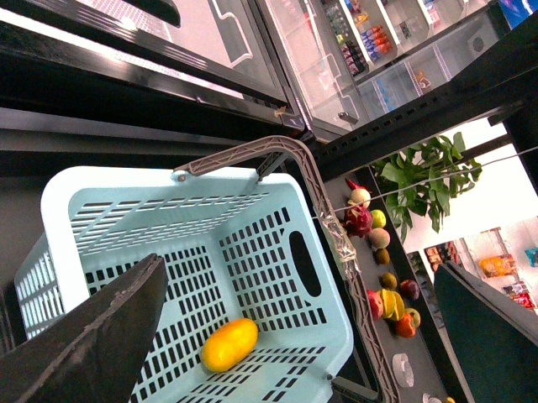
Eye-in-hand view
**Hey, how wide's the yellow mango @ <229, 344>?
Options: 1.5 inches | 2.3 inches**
2.3 inches

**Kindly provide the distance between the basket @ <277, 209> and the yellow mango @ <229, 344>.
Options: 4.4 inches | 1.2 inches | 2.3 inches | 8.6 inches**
8.6 inches

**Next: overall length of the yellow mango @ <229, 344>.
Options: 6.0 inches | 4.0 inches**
4.0 inches

